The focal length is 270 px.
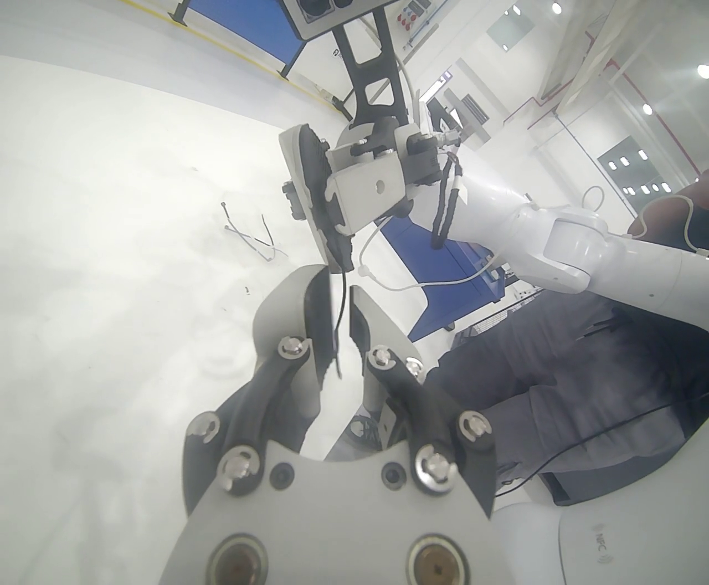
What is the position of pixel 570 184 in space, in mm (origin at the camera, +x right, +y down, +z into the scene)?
(4496, -2149, 5008)

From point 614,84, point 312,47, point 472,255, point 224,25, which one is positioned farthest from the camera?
point 614,84

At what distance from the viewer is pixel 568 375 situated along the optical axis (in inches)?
22.97

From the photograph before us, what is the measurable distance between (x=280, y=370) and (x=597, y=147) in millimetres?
7159

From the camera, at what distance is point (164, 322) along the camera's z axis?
9.77 inches

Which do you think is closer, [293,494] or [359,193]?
[293,494]

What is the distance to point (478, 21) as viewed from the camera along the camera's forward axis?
330.1cm

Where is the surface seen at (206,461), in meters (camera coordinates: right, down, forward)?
(-0.034, 0.042, 0.063)

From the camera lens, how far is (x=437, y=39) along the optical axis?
3.498 meters

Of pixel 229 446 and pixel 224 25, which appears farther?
pixel 224 25

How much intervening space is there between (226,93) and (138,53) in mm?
654

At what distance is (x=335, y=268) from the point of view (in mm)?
112

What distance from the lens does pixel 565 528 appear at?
23.9 centimetres

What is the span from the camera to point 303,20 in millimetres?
132

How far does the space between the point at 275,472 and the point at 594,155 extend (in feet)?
23.479

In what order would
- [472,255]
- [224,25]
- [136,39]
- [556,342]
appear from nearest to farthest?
[556,342] → [472,255] → [136,39] → [224,25]

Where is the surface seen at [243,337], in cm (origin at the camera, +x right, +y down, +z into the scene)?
(-11.3, 5.0, 29.7)

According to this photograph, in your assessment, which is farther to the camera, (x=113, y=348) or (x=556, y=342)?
(x=556, y=342)

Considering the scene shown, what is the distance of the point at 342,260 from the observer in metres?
0.109

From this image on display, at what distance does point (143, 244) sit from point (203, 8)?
3.395 metres

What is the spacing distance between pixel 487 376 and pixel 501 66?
626.2 centimetres

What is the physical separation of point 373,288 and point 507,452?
571 mm

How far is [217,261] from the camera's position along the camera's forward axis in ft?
1.072
